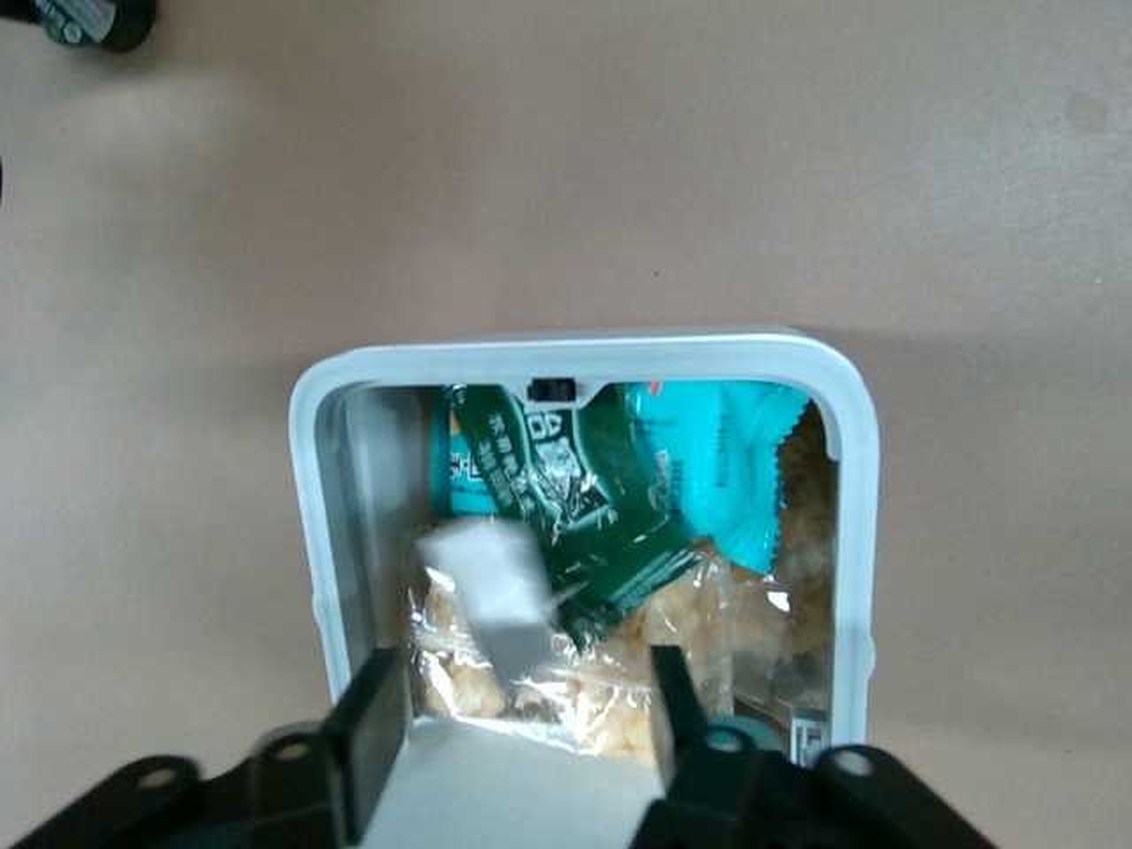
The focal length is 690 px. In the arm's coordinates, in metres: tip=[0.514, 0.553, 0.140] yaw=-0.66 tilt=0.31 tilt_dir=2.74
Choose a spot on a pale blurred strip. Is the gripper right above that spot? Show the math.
Pale blurred strip: pixel (487, 593)
Going straight down, the gripper lands at: (566, 614)
Gap right in the picture ≈ -0.023 m
Gap up in the picture ≈ 0.005 m
Picture right, in the arm's axes = (cos(yaw), sin(yaw)) = (cos(-0.66), sin(-0.66)) = (0.790, -0.613)
Picture up, in the arm's axes = (-sin(yaw), cos(yaw)) = (0.613, 0.790)
Move = gap right * picture right + gap up * picture up = -0.023 * (0.790, -0.613) + 0.005 * (0.613, 0.790) = (-0.015, 0.018) m
Goal = tip + move = (0.514, 0.553) + (-0.015, 0.018) = (0.499, 0.571) m
Distance to move = sqrt((-0.015)^2 + 0.018^2) = 0.023 m
Lined up (within 0.02 m)? 0.023 >= 0.02, so no
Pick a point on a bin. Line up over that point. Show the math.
Bin: pixel (846, 531)
Going straight down, the gripper lands at: (566, 614)
Gap right in the picture ≈ 0.071 m
Gap up in the picture ≈ 0.036 m
Picture right, in the arm's axes = (cos(yaw), sin(yaw)) = (cos(-0.66), sin(-0.66)) = (0.790, -0.613)
Picture up, in the arm's axes = (-sin(yaw), cos(yaw)) = (0.613, 0.790)
Move = gap right * picture right + gap up * picture up = 0.071 * (0.790, -0.613) + 0.036 * (0.613, 0.790) = (0.078, -0.015) m
Goal = tip + move = (0.514, 0.553) + (0.078, -0.015) = (0.592, 0.538) m
Distance to move = sqrt(0.078^2 + (-0.015)^2) = 0.079 m
Lined up before the move (within 0.02 m)? 0.079 >= 0.02, so no
